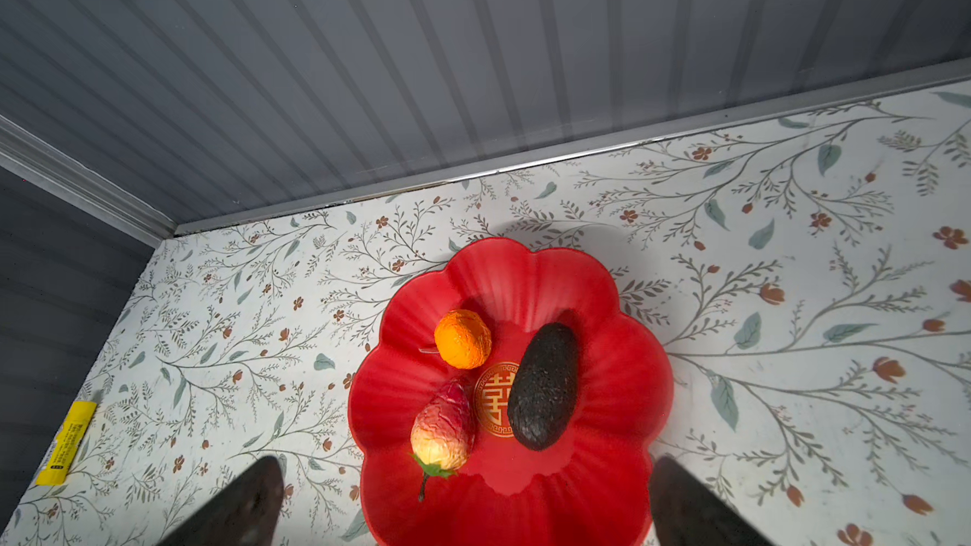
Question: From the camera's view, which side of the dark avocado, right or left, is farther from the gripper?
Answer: right

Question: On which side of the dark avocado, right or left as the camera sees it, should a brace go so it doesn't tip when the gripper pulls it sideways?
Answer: left

